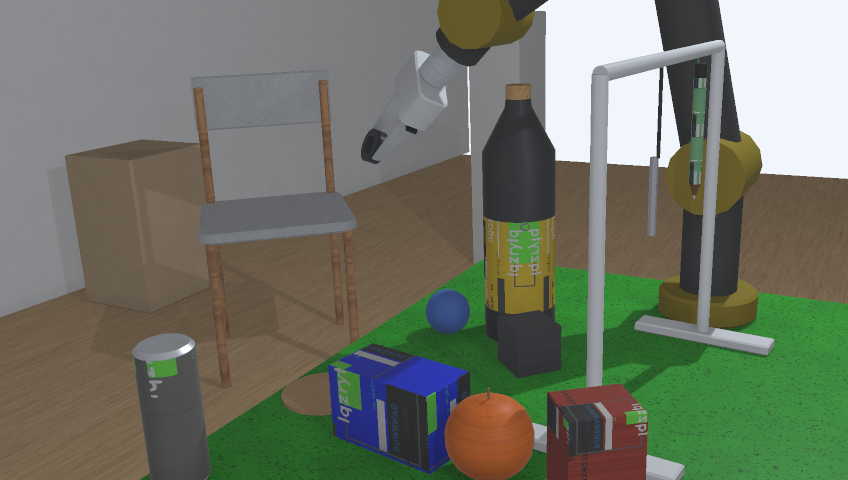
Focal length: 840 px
Query: Where along the depth axis is the box at column 396, row 404, counting from the camera, in mm? Leave out the unit.
Result: 765
Query: From the camera, how far is the point at column 727, row 67, in mm? Leave out the unit.
Result: 1016
Query: Which is more close to camera, the ball at column 447, row 311 or the can at column 172, row 407?
Result: can
Query: what depth is the point at column 528, row 23 at
In mm, please. Leave out the unit.
Result: 1137
